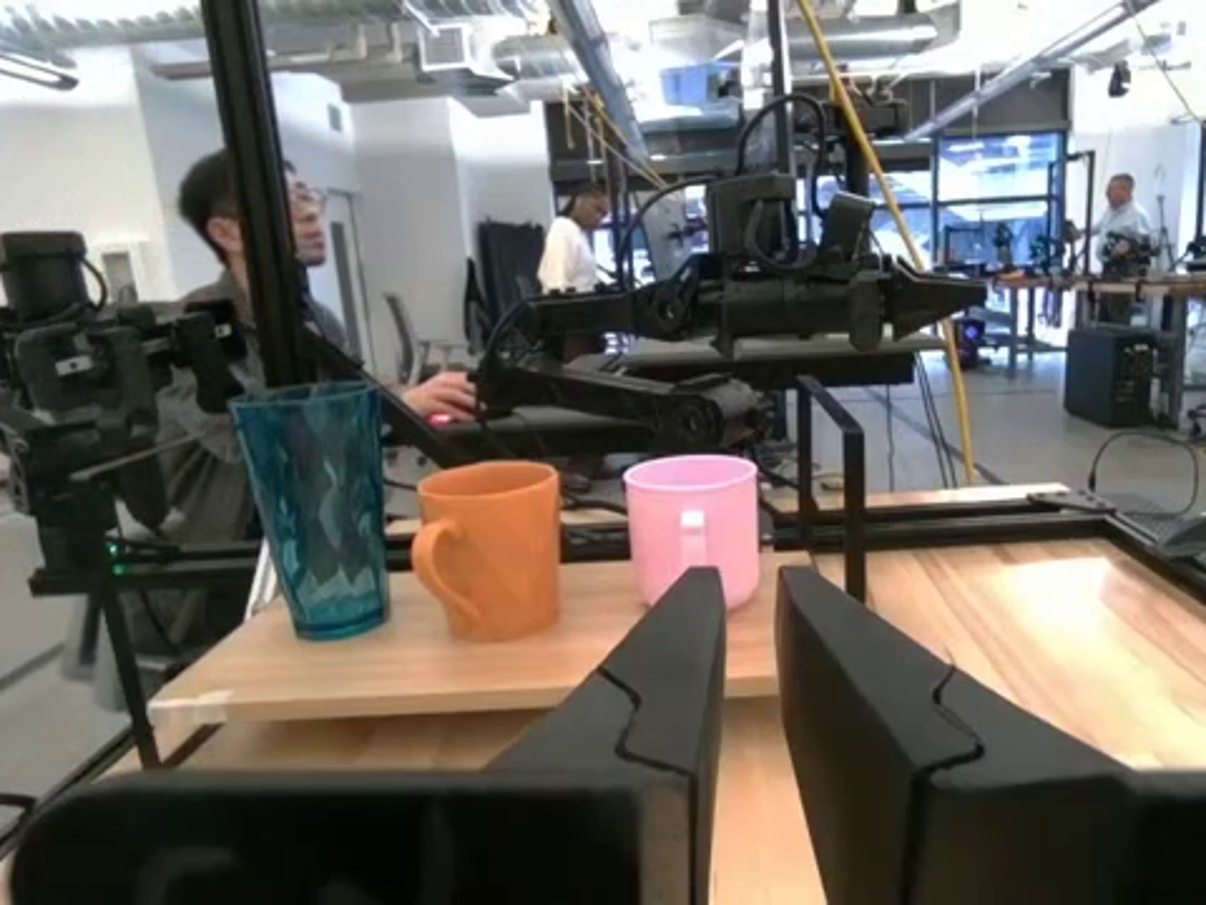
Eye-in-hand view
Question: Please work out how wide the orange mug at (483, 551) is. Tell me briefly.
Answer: In reality, the orange mug at (483, 551) is 9.1 centimeters wide.

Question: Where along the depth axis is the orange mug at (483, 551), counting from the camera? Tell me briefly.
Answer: The camera sees the orange mug at (483, 551) at a depth of 48.4 centimeters.

